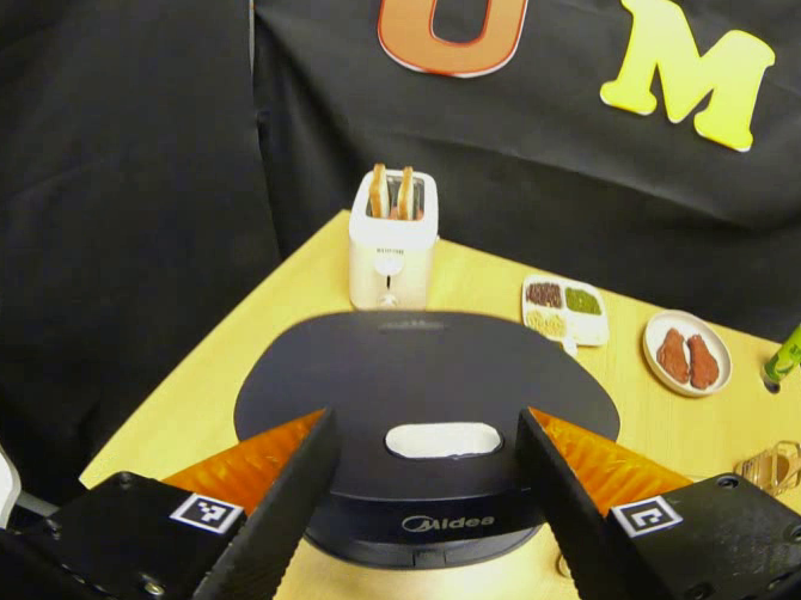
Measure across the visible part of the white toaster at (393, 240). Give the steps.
True size ≈ 10.7 cm
Opposite edges: (349, 240), (436, 240)
Size in the image = 436 - 349 = 87 px
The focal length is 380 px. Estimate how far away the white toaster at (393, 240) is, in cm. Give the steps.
Depth = focal length · true size / size in the image = 380 · 10.7 / 87 = 46.7 cm
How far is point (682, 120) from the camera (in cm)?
57.0
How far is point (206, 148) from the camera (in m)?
0.662
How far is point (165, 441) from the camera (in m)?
0.314
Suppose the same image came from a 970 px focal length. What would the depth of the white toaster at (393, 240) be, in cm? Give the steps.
Depth = focal length · true size / size in the image = 970 · 10.7 / 87 = 119.3 cm
